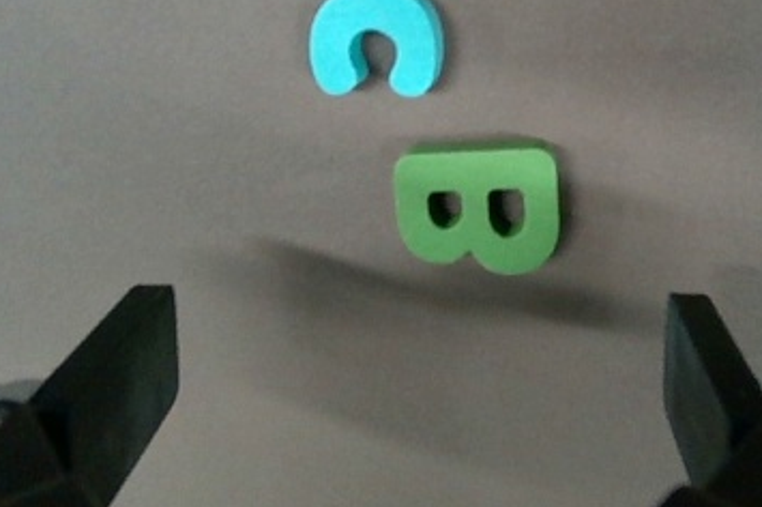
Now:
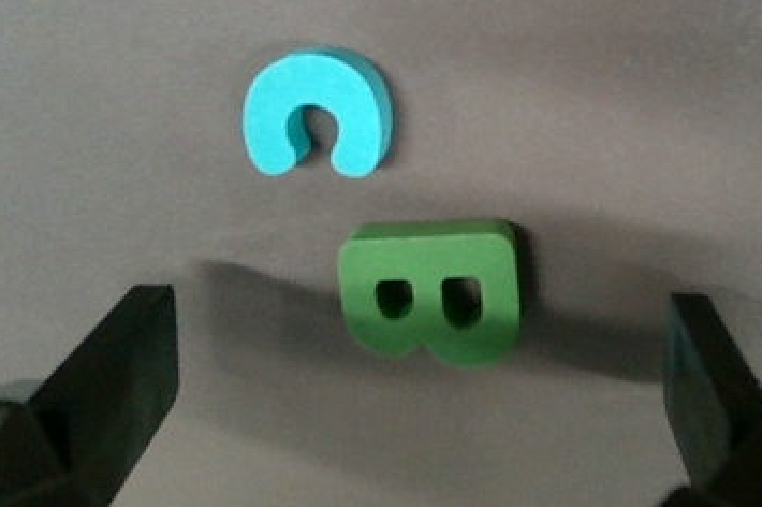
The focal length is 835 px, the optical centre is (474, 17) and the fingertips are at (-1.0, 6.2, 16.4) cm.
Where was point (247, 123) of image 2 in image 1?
[314, 46]
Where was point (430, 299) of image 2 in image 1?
[477, 209]
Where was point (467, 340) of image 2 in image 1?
[511, 247]
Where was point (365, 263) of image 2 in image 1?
[419, 175]
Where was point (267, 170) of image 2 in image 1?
[330, 91]
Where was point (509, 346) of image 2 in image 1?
[549, 254]
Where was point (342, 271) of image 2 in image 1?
[397, 183]
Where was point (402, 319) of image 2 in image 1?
[451, 227]
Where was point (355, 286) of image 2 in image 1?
[408, 197]
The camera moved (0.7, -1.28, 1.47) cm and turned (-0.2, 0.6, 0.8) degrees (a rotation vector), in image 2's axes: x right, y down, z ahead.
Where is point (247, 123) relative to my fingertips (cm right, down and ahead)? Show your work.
In image 1: (314, 46)
Lens distortion: small
Without the rotation = (314, 46) rotated by (0.2, -0.6, -0.8) degrees = (305, 45)
Parallax in y = 45 − 123 = -78 px
Pixels from centre = 45 − 17 = 28 px
Depth = (focal length × move down − pixels from centre × move ahead) ÷ parallax = (835 × (-1.28) − 28 × 1.47) ÷ (-78) = (-1068.8 − 41.16) ÷ (-78) = -1109.96 ÷ (-78) = 14.2 cm
Right of the camera = (x − centre x) × depth ÷ focal length = (247 − 474) × 14.2 ÷ 835 = -3.9 cm
Down from the camera = (y − centre y) × depth ÷ focal length = (123 − 17) × 14.2 ÷ 835 = 1.8 cm
Offset = (right, down, depth) − fingertips = (-3.9, 1.8, 14.2) − (-1.0, 6.2, 16.4) = (-2.9, -4.4, -2.2) cm
Between the fingers? no
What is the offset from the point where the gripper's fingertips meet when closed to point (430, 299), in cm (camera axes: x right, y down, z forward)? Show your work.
In image 1: (477, 209)
Lens distortion: small
Without the rotation = (477, 209) rotated by (0.2, -0.6, -0.8) degrees = (471, 206)
Parallax in y = 206 − 299 = -93 px
Pixels from centre = 206 − 17 = 189 px
Depth = (focal length × move down − pixels from centre × move ahead) ÷ parallax = (835 × (-1.28) − 189 × 1.47) ÷ (-93) = (-1068.8 − 277.83) ÷ (-93) = -1346.63 ÷ (-93) = 14.5 cm
Right of the camera = (x − centre x) × depth ÷ focal length = (430 − 474) × 14.5 ÷ 835 = -0.8 cm
Down from the camera = (y − centre y) × depth ÷ focal length = (299 − 17) × 14.5 ÷ 835 = 4.9 cm
Offset = (right, down, depth) − fingertips = (-0.8, 4.9, 14.5) − (-1.0, 6.2, 16.4) = (0.2, -1.3, -1.9) cm
Between the fingers? maybe
